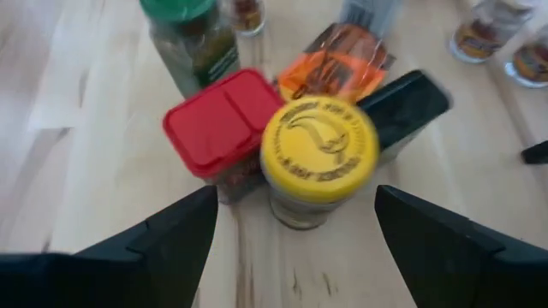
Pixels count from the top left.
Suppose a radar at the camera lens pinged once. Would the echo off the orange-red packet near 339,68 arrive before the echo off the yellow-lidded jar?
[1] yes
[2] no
2
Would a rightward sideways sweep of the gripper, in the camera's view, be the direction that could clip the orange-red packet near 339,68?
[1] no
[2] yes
2
